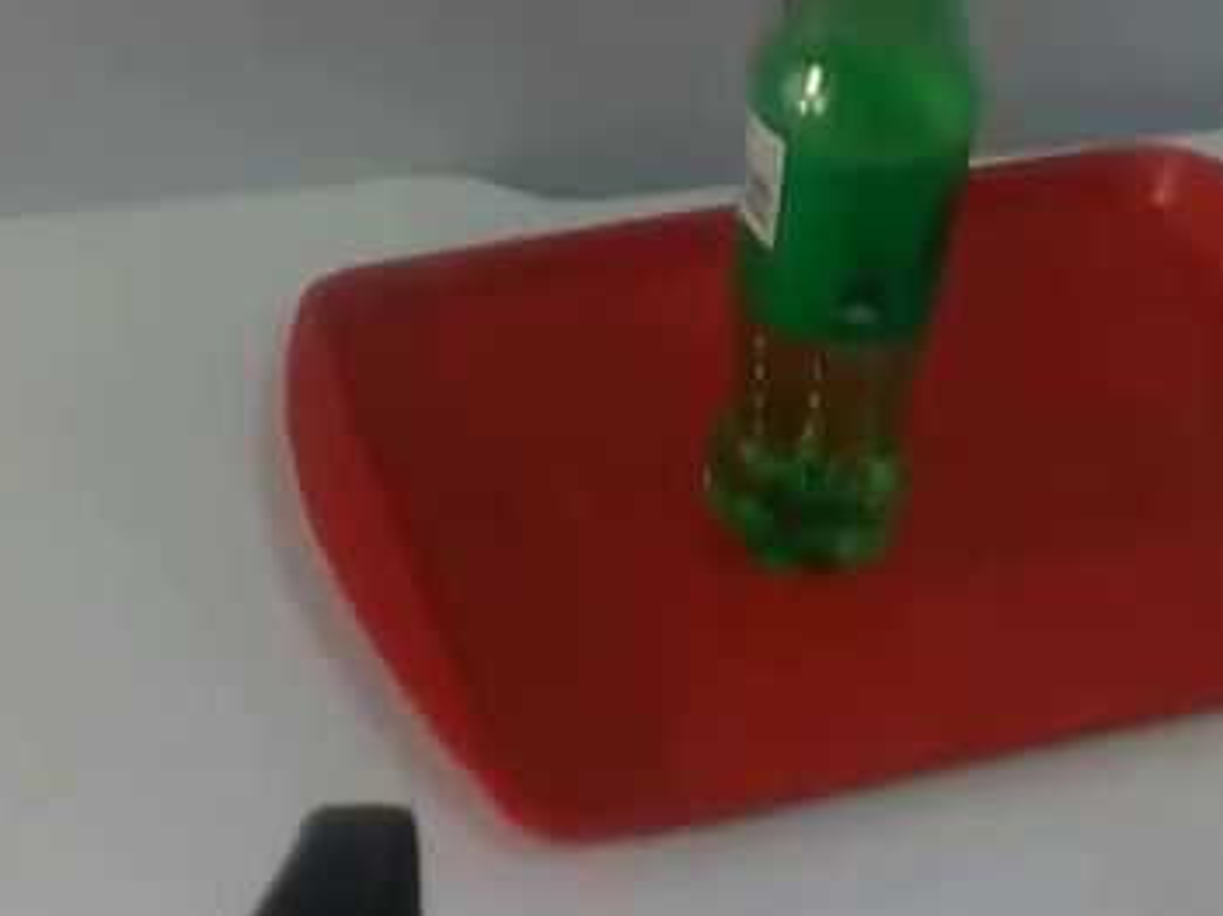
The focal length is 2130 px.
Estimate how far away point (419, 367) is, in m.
0.708
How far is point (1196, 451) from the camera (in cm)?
69.6
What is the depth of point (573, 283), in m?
0.746
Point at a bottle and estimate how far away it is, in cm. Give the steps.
Position in the image: (865, 78)
Opposite edges: (747, 165), (958, 190)
Apparent size = √((958 − 747)² + (190 − 165)²) = 212 px
True size ≈ 5.5 cm
Depth = focal length × true size ÷ apparent size = 2130 × 5.5 ÷ 212 = 55.3 cm
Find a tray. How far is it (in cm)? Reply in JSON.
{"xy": [1221, 461], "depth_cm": 69.2}
